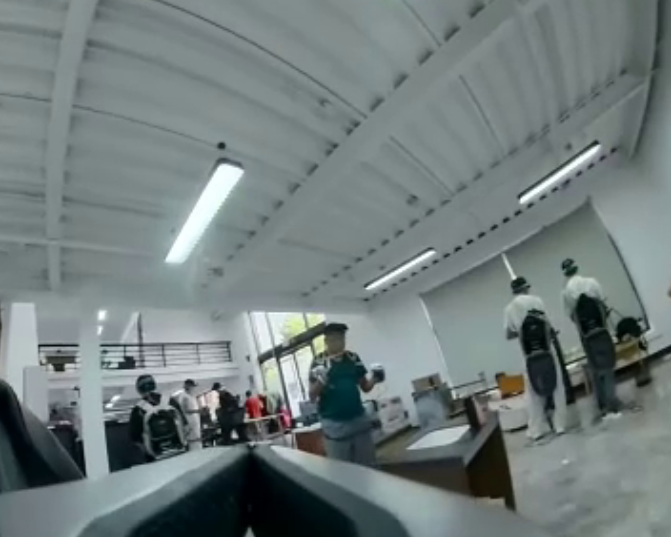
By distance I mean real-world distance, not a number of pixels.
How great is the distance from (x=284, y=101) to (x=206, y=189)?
79.0 cm

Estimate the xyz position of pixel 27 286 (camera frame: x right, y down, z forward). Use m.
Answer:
(-3.030, 0.079, 1.828)

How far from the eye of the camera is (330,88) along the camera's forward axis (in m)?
1.852

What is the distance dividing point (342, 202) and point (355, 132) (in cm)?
92.4

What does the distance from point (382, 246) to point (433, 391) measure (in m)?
2.712

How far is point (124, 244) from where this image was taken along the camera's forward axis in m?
2.293

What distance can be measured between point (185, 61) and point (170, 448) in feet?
9.006

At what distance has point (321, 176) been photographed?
241.5 centimetres

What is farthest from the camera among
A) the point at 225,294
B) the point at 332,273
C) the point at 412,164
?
the point at 332,273

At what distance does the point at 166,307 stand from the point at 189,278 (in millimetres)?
469

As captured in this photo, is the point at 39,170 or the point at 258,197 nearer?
the point at 39,170

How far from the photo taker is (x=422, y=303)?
5.442m

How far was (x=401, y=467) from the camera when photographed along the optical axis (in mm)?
1180

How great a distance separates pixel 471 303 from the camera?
4946 millimetres

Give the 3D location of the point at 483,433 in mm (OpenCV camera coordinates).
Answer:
(795, 795, 1322)

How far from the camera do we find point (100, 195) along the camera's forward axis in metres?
1.721

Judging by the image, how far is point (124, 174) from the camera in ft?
5.584

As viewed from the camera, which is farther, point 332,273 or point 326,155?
point 332,273

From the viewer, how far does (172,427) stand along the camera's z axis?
6.068ft

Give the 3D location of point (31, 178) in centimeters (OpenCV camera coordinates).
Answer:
(-203.7, -74.4, 127.5)

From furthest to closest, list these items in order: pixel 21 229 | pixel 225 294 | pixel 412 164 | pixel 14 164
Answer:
pixel 225 294 → pixel 412 164 → pixel 21 229 → pixel 14 164

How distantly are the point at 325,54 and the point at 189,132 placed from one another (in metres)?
0.995

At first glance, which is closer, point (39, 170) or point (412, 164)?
point (39, 170)
